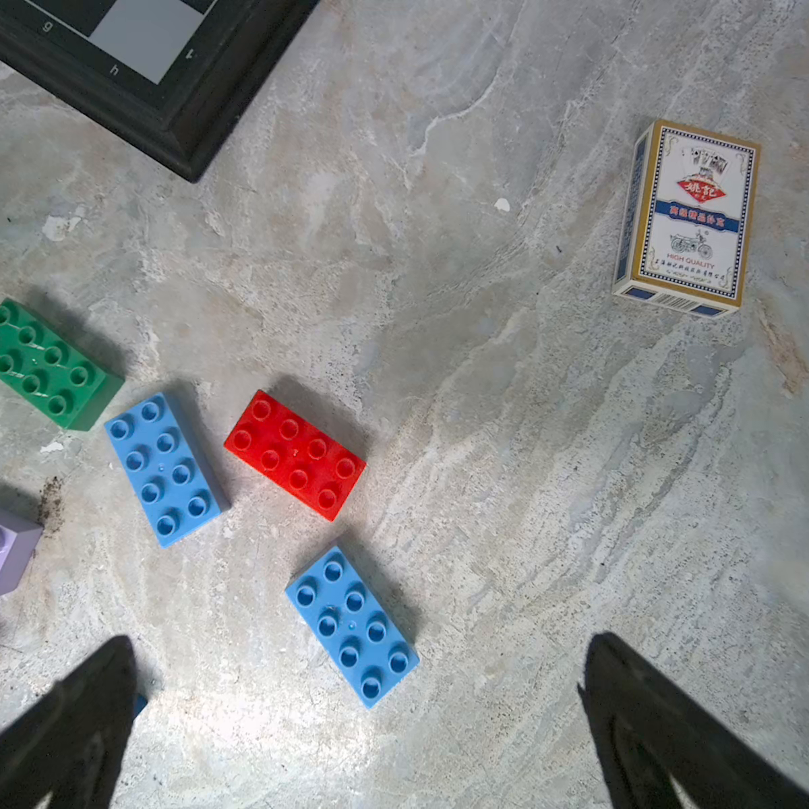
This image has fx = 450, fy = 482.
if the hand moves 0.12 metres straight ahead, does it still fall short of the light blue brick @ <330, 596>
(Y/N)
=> N
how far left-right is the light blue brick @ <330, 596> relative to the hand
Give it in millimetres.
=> left by 12 millimetres
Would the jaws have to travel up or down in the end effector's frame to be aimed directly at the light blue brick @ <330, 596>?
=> down
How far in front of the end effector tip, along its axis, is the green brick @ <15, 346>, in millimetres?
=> 144 millimetres
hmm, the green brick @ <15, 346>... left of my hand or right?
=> left
